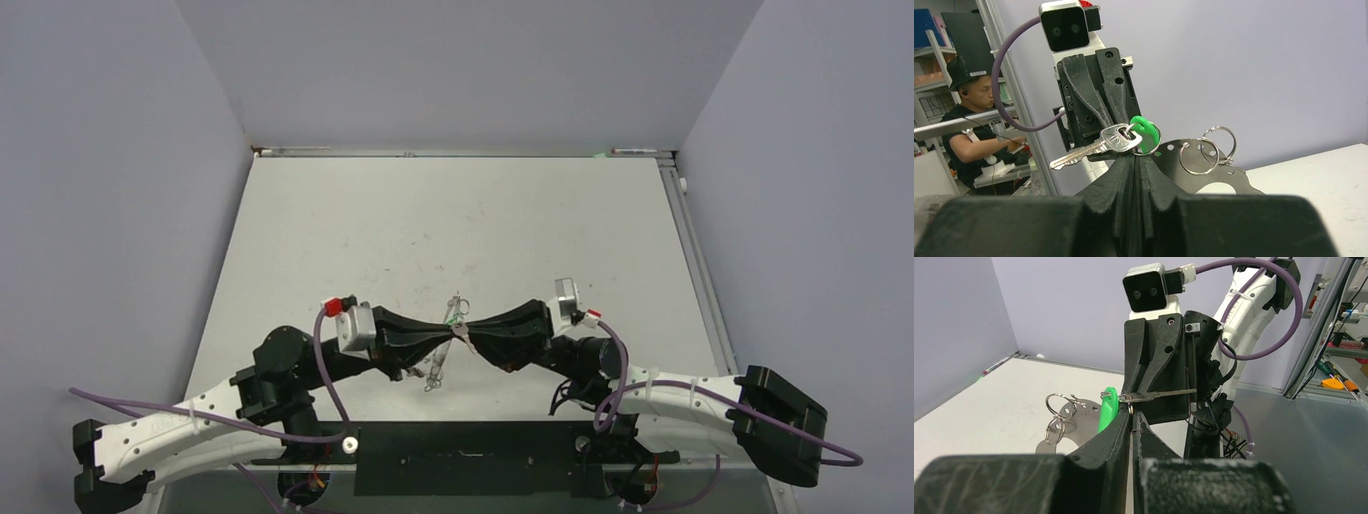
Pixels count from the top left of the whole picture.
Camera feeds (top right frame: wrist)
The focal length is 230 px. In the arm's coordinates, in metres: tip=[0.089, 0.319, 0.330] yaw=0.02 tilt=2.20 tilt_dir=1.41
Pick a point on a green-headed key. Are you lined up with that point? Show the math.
Green-headed key: pixel (1143, 131)
Spot straight below the gripper: (1134, 156)
Offset right in the picture: about 0.009 m
Offset up in the picture: about 0.011 m
Picture right, in the arm's axes = (cos(yaw), sin(yaw)) = (cos(0.02), sin(0.02)) = (1.000, 0.020)
Picture up, in the arm's axes = (-sin(yaw), cos(yaw)) = (-0.020, 1.000)
Move = offset right * picture right + offset up * picture up = 0.009 * (1.000, 0.020) + 0.011 * (-0.020, 1.000) = (0.009, 0.011) m
Goal = tip + move = (0.089, 0.319) + (0.009, 0.011) = (0.098, 0.330) m
Distance to move = sqrt(0.009^2 + 0.011^2) = 0.014 m
Lined up (within 0.02 m)? 0.014 < 0.02, so yes
